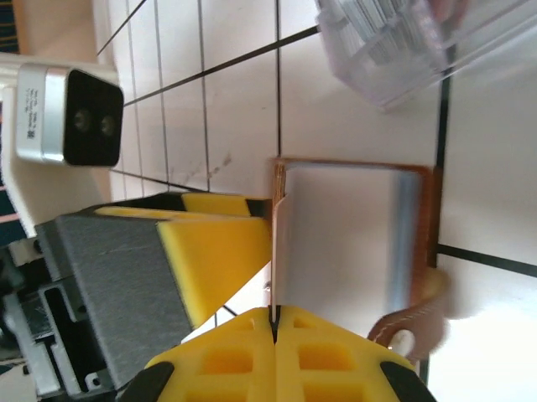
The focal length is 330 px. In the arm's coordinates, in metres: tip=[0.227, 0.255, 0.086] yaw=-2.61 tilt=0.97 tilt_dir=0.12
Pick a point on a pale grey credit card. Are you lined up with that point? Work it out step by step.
Pale grey credit card: pixel (344, 243)
Where the gripper would land, going straight down: (422, 270)
Offset right in the picture: about -0.040 m
Offset up in the picture: about 0.005 m
Picture right, in the arm's axes = (cos(yaw), sin(yaw)) = (cos(-2.61), sin(-2.61)) = (-0.862, -0.507)
Picture up, in the arm's axes = (-sin(yaw), cos(yaw)) = (0.507, -0.862)
Move = offset right * picture right + offset up * picture up = -0.040 * (-0.862, -0.507) + 0.005 * (0.507, -0.862) = (0.037, 0.016) m
Goal = tip + move = (0.227, 0.255) + (0.037, 0.016) = (0.264, 0.271) m
Distance to move = sqrt(0.037^2 + 0.016^2) = 0.040 m
Lined up (within 0.02 m)? 0.040 >= 0.02, so no
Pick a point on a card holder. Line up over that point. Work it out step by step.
Card holder: pixel (426, 226)
Where the gripper would land, going straight down: (422, 270)
Offset right in the picture: about 0.000 m
Offset up in the picture: about 0.018 m
Picture right, in the arm's axes = (cos(yaw), sin(yaw)) = (cos(-2.61), sin(-2.61)) = (-0.862, -0.507)
Picture up, in the arm's axes = (-sin(yaw), cos(yaw)) = (0.507, -0.862)
Move = offset right * picture right + offset up * picture up = 0.000 * (-0.862, -0.507) + 0.018 * (0.507, -0.862) = (0.009, -0.016) m
Goal = tip + move = (0.227, 0.255) + (0.009, -0.016) = (0.236, 0.239) m
Distance to move = sqrt(0.009^2 + (-0.016)^2) = 0.018 m
Lined up to begin with (within 0.02 m)? 0.018 < 0.02, so yes
